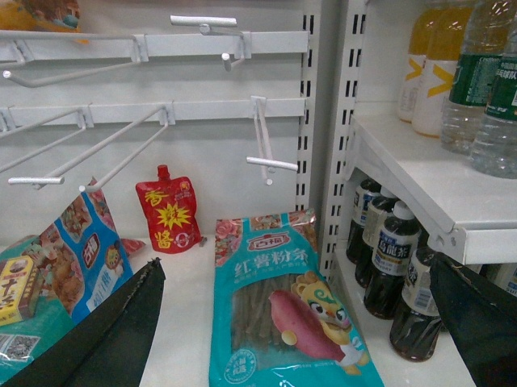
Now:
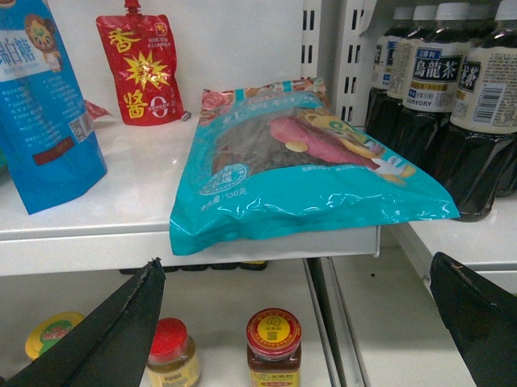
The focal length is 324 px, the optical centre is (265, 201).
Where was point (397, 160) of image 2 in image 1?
[358, 342]
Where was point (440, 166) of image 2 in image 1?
[396, 319]
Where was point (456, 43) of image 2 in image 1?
[406, 236]
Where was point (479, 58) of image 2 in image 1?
[417, 268]
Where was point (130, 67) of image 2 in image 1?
[160, 214]
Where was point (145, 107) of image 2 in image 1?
[171, 241]
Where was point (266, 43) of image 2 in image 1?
[268, 183]
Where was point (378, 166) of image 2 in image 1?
[344, 355]
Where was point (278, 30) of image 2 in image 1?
[277, 174]
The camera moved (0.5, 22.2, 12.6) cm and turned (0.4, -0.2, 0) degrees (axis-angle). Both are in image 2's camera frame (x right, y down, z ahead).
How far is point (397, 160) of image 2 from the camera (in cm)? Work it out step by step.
In image 1: (358, 342)
Lens distortion: small
With the camera's turn undone = (358, 342) rotated by (-0.4, 0.2, 0) degrees = (360, 345)
Disparity in y = 345 - 160 = 185 px
Pixels from centre = 345 - 201 = 144 px
Depth = (focal length * move down - pixels from centre * move ahead) / disparity = (324 * 22.2 - 144 * 12.6) / 185 = (7192.8 - 1814.4) / 185 = 5378.4 / 185 = 29.1 cm
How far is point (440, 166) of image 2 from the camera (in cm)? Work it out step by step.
In image 1: (396, 319)
Lens distortion: small
With the camera's turn undone = (396, 319) rotated by (-0.4, 0.2, 0) degrees = (398, 322)
Disparity in y = 322 - 166 = 156 px
Pixels from centre = 322 - 201 = 121 px
Depth = (focal length * move down - pixels from centre * move ahead) / disparity = (324 * 22.2 - 121 * 12.6) / 156 = (7192.8 - 1524.6) / 156 = 5668.2 / 156 = 36.3 cm
